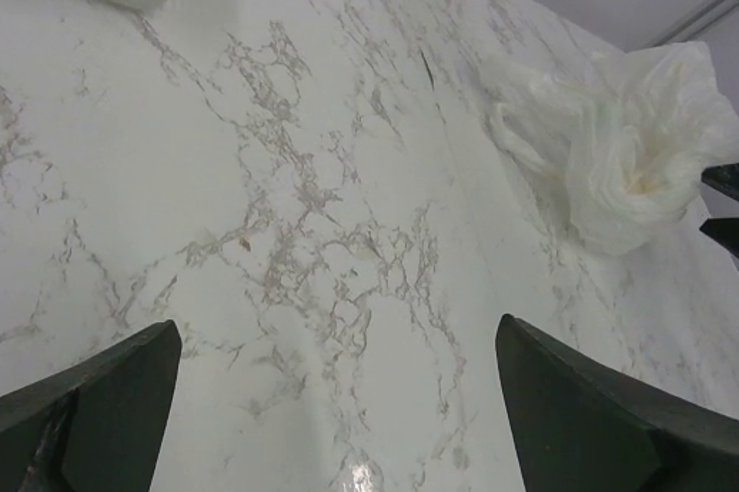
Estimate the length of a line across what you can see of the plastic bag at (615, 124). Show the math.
True span ~ 17.1 cm
Endpoints: (611, 56), (625, 251)
Span in pixels = sqrt((625 - 611)**2 + (251 - 56)**2) = 196 px
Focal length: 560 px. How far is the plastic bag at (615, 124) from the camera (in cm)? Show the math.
Distance from the camera = focal length * true span / span in pixels = 560 * 17.1 / 196 = 48.9 cm
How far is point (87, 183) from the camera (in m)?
0.270
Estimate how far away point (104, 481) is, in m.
0.103
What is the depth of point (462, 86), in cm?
52.1
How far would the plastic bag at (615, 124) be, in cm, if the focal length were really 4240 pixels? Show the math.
Distance from the camera = focal length * true span / span in pixels = 4240 * 17.1 / 196 = 369.9 cm
